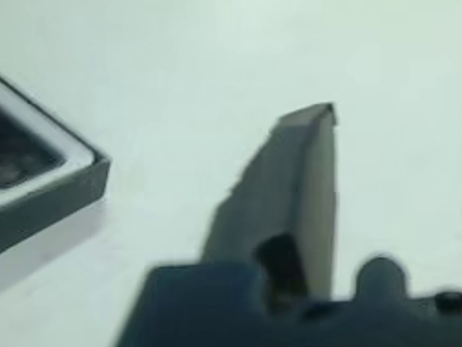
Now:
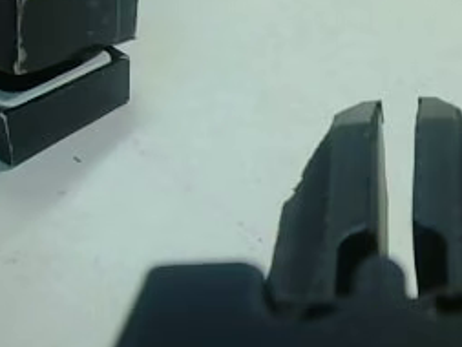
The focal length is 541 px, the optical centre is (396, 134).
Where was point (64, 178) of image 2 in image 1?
[32, 276]
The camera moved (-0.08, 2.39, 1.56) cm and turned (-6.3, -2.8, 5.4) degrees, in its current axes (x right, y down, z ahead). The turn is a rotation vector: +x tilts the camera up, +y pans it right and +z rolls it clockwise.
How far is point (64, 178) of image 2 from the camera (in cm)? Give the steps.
Match in image 1: (32, 276)
Lens distortion: small
Corrected for the turn = (32, 276) rotated by (6.3, 2.8, -5.4) degrees = (89, 241)
Shift in y = 241 - 178 = 63 px
Pixels from centre = 241 - 134 = 107 px
Depth = (focal length · move down - pixels from centre · move ahead) / shift = (541 · 2.39 - 107 · 1.56) / 63 = (1292.99 - 166.92) / 63 = 1126.07 / 63 = 17.9 cm
